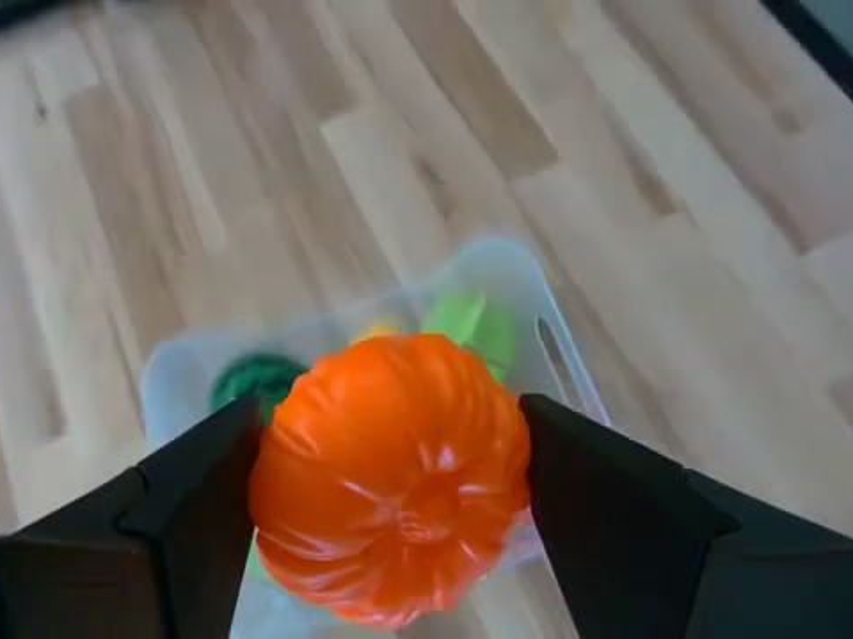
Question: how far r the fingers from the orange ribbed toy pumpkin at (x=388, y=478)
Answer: 0.021 m

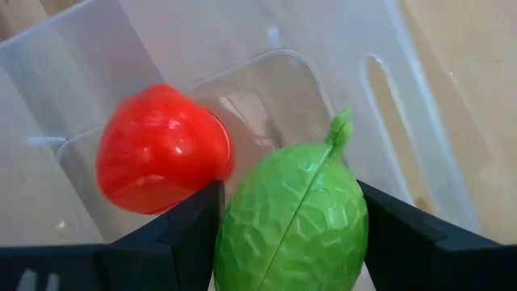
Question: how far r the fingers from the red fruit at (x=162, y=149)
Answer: 0.054 m

